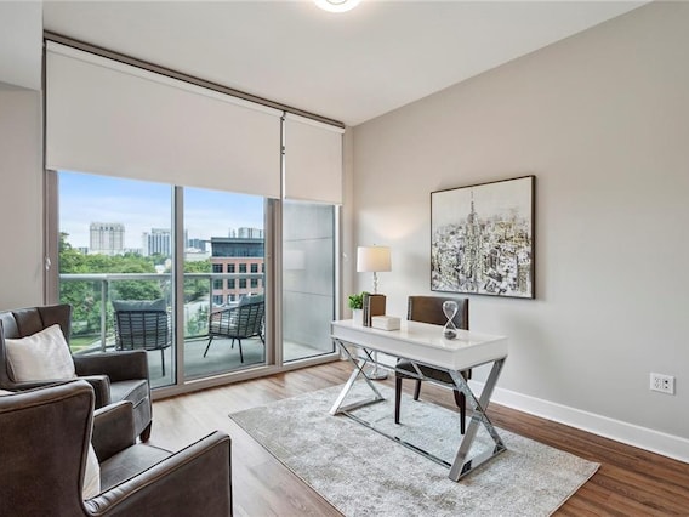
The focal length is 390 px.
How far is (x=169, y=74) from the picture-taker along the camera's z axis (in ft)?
11.0

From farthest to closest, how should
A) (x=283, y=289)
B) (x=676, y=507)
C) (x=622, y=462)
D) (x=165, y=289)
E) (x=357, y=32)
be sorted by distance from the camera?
(x=283, y=289) → (x=165, y=289) → (x=357, y=32) → (x=622, y=462) → (x=676, y=507)

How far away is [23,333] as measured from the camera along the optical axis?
2.31 meters

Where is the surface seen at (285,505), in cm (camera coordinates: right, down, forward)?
(-29, 123, 197)

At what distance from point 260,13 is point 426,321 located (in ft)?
8.40

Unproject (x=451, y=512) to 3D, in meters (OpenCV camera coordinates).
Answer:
(0.51, 1.21, 1.88)

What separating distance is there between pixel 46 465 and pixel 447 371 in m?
2.06

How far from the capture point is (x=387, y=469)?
2271 mm

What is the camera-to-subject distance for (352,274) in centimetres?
481

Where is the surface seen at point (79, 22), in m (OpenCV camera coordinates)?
(-1.81, -1.61, 2.69)

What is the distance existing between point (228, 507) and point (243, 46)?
2980mm

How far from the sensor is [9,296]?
106 inches

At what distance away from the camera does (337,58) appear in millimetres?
3184

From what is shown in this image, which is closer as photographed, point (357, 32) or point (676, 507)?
point (676, 507)

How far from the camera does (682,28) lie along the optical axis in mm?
2408

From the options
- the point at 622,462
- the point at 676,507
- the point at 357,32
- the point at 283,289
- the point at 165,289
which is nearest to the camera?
the point at 676,507

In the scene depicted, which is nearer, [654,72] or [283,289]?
[654,72]

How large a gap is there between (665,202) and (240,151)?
11.1ft

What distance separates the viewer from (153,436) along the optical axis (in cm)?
268

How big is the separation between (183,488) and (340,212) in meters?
3.79

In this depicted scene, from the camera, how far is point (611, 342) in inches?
107

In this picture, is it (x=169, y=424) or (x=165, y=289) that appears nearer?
(x=169, y=424)

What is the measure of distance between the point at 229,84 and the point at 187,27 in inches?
35.2
